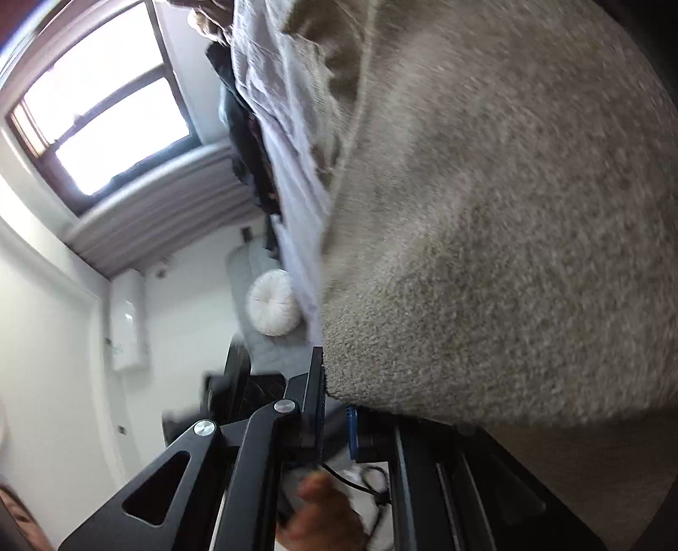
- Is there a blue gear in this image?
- Nope.
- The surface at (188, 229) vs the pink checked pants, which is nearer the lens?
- Not in frame.
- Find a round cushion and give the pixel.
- (273, 302)
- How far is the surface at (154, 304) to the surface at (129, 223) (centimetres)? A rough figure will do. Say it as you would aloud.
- Seventy-three centimetres.
